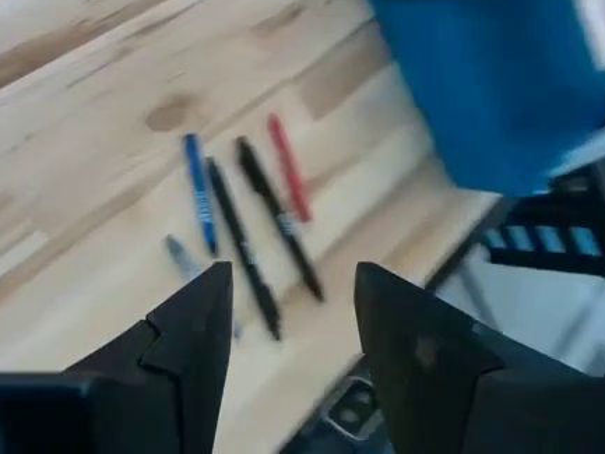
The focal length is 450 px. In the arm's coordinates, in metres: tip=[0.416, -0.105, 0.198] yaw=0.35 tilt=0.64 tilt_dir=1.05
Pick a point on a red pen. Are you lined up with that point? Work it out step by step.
Red pen: at (277, 132)
Going straight down, the gripper lands at: (116, 249)
Error right in the picture: about 0.117 m
Error up in the picture: about 0.088 m
Picture right, in the arm's axes = (cos(yaw), sin(yaw)) = (cos(0.35), sin(0.35)) = (0.939, 0.343)
Picture up, in the arm's axes = (-sin(yaw), cos(yaw)) = (-0.343, 0.939)
Move = error right * picture right + error up * picture up = 0.117 * (0.939, 0.343) + 0.088 * (-0.343, 0.939) = (0.080, 0.123) m
Target = tip + move = (0.416, -0.105) + (0.080, 0.123) = (0.496, 0.018) m
Length of the move = sqrt(0.080^2 + 0.123^2) = 0.147 m
Lined up (within 0.02 m)? 0.147 >= 0.02, so no
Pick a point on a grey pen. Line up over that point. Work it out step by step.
Grey pen: at (175, 250)
Going straight down, the gripper lands at: (116, 249)
Error right in the picture: about 0.039 m
Error up in the picture: about -0.001 m
Picture right, in the arm's axes = (cos(yaw), sin(yaw)) = (cos(0.35), sin(0.35)) = (0.939, 0.343)
Picture up, in the arm's axes = (-sin(yaw), cos(yaw)) = (-0.343, 0.939)
Move = error right * picture right + error up * picture up = 0.039 * (0.939, 0.343) + (-0.001) * (-0.343, 0.939) = (0.037, 0.012) m
Target = tip + move = (0.416, -0.105) + (0.037, 0.012) = (0.453, -0.093) m
Length of the move = sqrt(0.037^2 + 0.012^2) = 0.039 m
Lined up before moving (within 0.02 m)? 0.039 >= 0.02, so no
